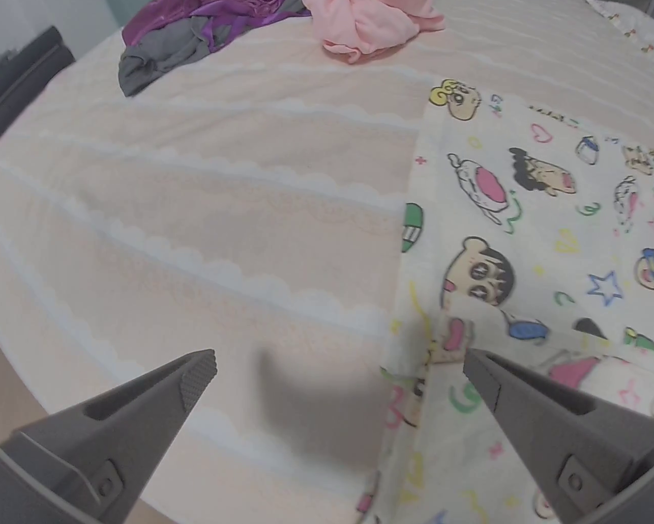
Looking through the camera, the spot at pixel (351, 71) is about 0.223 m away.
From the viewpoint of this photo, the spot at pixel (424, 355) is 0.119 m away.
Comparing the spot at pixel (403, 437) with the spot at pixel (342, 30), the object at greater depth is the spot at pixel (342, 30).
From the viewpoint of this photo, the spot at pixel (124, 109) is 0.246 m away.
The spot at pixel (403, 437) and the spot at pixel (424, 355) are 0.039 m apart.
